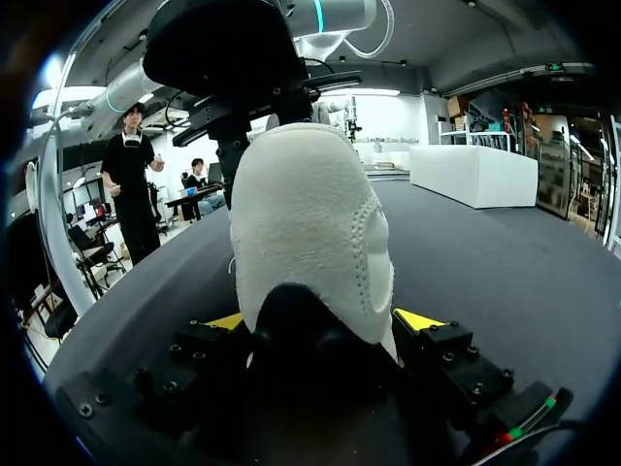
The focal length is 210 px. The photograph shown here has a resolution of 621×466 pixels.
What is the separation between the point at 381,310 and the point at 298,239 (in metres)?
0.042

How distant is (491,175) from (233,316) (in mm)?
514

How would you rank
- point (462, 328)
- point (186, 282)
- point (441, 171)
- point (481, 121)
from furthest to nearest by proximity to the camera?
point (481, 121) → point (441, 171) → point (186, 282) → point (462, 328)

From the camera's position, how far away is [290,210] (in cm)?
6.8

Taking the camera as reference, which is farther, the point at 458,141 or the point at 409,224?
the point at 458,141

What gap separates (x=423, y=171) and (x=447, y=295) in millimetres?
552

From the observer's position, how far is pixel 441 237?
0.251m

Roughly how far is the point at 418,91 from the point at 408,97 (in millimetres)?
315

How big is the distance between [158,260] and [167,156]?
595.4cm

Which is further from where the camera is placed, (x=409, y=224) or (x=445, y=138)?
(x=445, y=138)

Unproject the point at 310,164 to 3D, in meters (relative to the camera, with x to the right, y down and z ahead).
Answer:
(-0.005, -0.026, 0.069)

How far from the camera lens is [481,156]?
12.27 inches

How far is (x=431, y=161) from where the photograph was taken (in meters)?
0.518

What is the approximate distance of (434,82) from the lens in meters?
3.313

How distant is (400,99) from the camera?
380.7cm

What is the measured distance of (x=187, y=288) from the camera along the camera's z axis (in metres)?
0.182

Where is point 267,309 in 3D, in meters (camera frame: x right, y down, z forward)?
(-0.020, 0.025, 0.067)

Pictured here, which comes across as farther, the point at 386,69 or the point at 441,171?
the point at 386,69

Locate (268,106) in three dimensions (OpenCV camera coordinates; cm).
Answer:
(-3.4, -8.0, 10.1)

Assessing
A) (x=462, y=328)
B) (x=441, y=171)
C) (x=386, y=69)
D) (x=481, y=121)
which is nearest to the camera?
(x=462, y=328)

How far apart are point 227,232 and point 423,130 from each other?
5199 millimetres

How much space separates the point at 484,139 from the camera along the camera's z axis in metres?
2.390

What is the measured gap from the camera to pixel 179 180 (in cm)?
432.6
